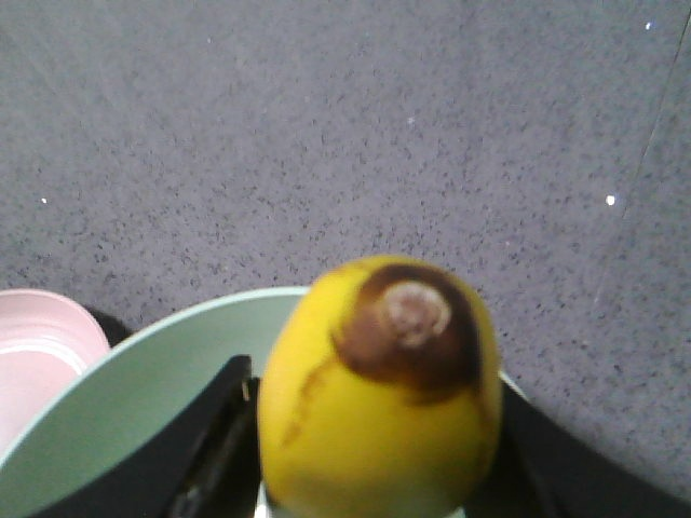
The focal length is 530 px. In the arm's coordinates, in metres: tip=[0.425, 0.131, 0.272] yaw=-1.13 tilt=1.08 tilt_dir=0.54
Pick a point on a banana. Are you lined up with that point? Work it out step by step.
Banana: pixel (380, 414)
Where the gripper would land if lowered straight down: (355, 392)
Offset right in the image ≈ 0.010 m
Offset up in the image ≈ -0.025 m
Image right, in the arm's axes = (cos(yaw), sin(yaw)) = (cos(-1.13), sin(-1.13)) = (0.427, -0.904)
Image up, in the arm's axes = (-sin(yaw), cos(yaw)) = (0.904, 0.427)
Move = offset right * image right + offset up * image up = 0.010 * (0.427, -0.904) + (-0.025) * (0.904, 0.427) = (-0.018, -0.020) m
Goal = tip + move = (0.425, 0.131) + (-0.018, -0.020) = (0.407, 0.111) m
Length of the move = sqrt((-0.018)^2 + (-0.020)^2) = 0.027 m
Lined up (within 0.02 m)? 0.027 >= 0.02, so no
